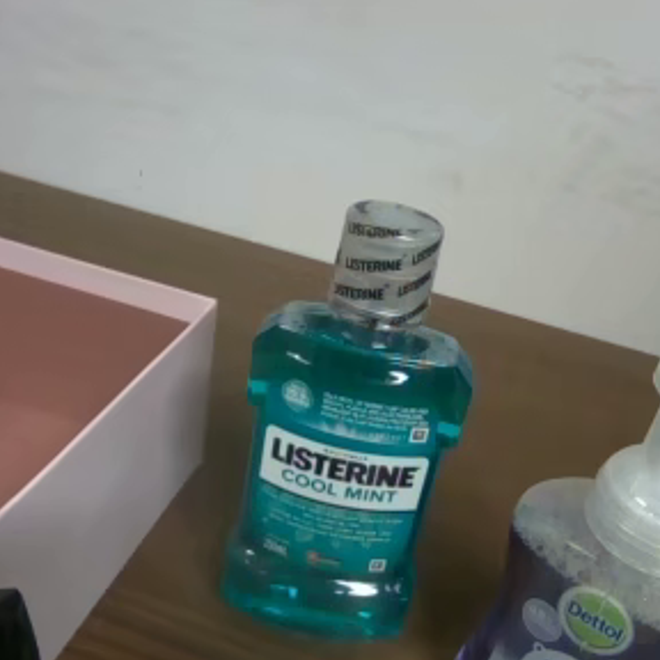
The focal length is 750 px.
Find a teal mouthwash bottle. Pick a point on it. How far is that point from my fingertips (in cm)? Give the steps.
Where the fingertips would meet: pixel (390, 630), depth ≈ 9.5 cm
Teal mouthwash bottle: pixel (360, 374), depth ≈ 23.8 cm
Ahead = object depth − fingertip depth = 23.8 − 9.5 = 14.3 cm
Right of the fingertips ≈ -1.0 cm
Down from the fingertips ≈ -2.9 cm
Distance = √(ahead² + right² + down²) = √(14.3² + (-1.0)² + (-2.9)²) = 14.6 cm
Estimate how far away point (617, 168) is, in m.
0.557
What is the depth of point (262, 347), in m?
0.248
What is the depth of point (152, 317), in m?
0.344
